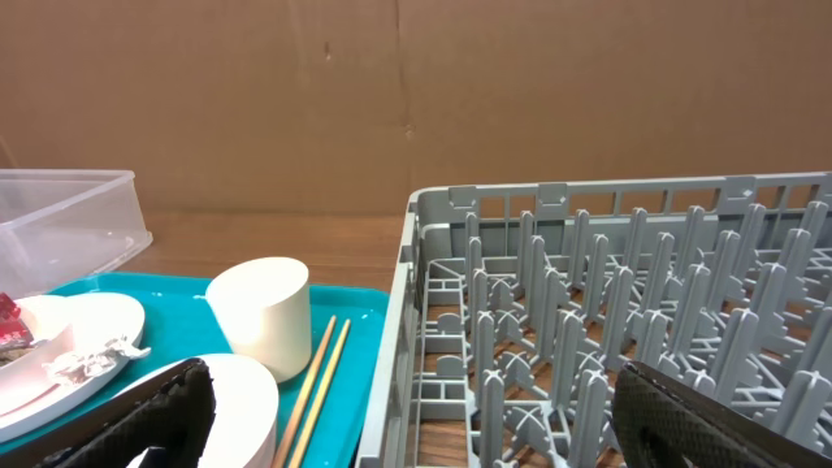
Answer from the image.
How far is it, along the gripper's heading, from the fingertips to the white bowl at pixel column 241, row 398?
14.5 centimetres along the approach axis.
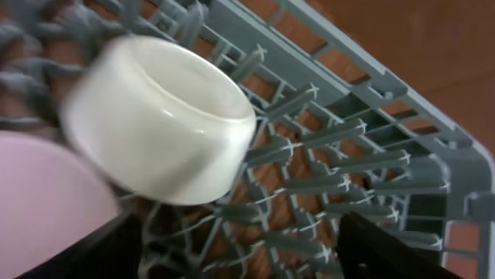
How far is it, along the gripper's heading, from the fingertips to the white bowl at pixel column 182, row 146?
5.5 centimetres along the approach axis.
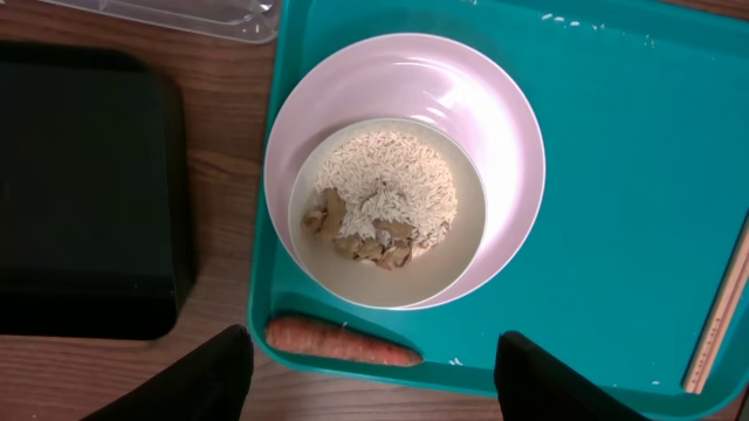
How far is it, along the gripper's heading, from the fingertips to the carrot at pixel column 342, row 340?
14.4 centimetres along the approach axis.
